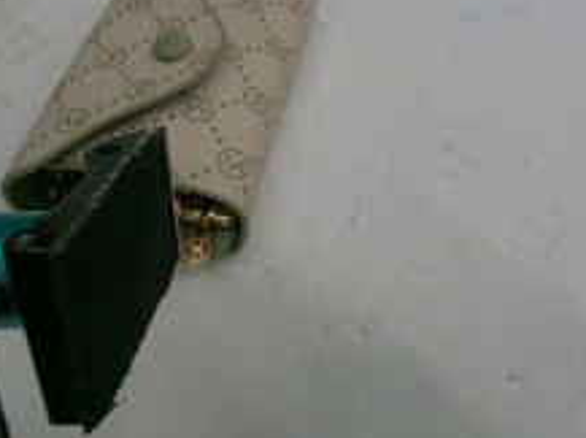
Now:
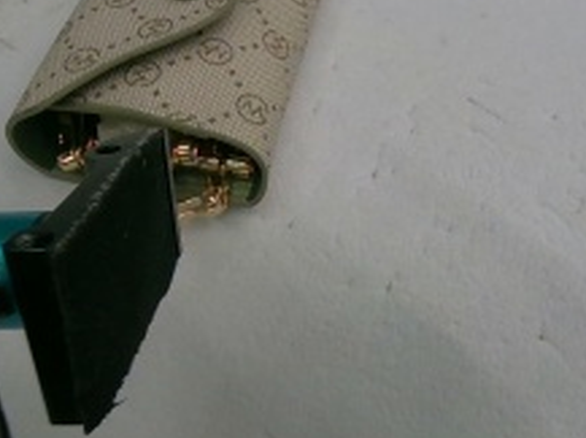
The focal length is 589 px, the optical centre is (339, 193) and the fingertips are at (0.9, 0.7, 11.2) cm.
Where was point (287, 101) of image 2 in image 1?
[267, 153]
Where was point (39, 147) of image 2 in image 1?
[32, 202]
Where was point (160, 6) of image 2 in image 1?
[146, 68]
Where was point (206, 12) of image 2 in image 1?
[189, 72]
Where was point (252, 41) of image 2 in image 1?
[233, 98]
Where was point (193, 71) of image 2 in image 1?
[177, 129]
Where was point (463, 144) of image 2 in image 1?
[437, 189]
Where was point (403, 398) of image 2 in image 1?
out of view
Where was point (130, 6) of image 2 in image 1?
[118, 68]
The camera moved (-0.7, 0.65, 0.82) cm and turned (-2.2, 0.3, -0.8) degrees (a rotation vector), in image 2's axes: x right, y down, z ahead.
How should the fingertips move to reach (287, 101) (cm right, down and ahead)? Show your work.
In image 1: (267, 153)
Lens distortion: small
Corrected for the turn = (267, 153) rotated by (2.2, -0.3, 0.8) degrees = (264, 129)
Shift in y = 129 - 101 = 28 px
Pixels from centre = 129 - 193 = -64 px
Depth = (focal length * move down - pixels from centre * move ahead) / shift = (589 * 0.65 - (-64) * 0.82) / 28 = (382.85 - (-52.48)) / 28 = 435.33 / 28 = 15.5 cm
Right of the camera = (x - centre x) * depth / focal length = (287 - 339) * 15.5 / 589 = -1.4 cm
Down from the camera = (y - centre y) * depth / focal length = (101 - 193) * 15.5 / 589 = -2.4 cm
From the fingertips = (right, down, depth) - fingertips = (-1.4, -2.4, 15.5) - (0.9, 0.7, 11.2) = (-2.3, -3.1, 4.3) cm
Would the fingertips close on that exact spot? no
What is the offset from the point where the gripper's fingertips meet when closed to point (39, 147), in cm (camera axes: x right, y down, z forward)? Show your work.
In image 1: (32, 202)
Lens distortion: small
Corrected for the turn = (32, 202) rotated by (2.2, -0.3, 0.8) degrees = (28, 175)
Shift in y = 175 - 147 = 28 px
Pixels from centre = 175 - 193 = -18 px
Depth = (focal length * move down - pixels from centre * move ahead) / shift = (589 * 0.65 - (-18) * 0.82) / 28 = (382.85 - (-14.76)) / 28 = 397.61 / 28 = 14.2 cm
Right of the camera = (x - centre x) * depth / focal length = (39 - 339) * 14.2 / 589 = -7.2 cm
Down from the camera = (y - centre y) * depth / focal length = (147 - 193) * 14.2 / 589 = -1.1 cm
From the fingertips = (right, down, depth) - fingertips = (-7.2, -1.1, 14.2) - (0.9, 0.7, 11.2) = (-8.1, -1.8, 3.0) cm
Would the fingertips close on that exact spot? no
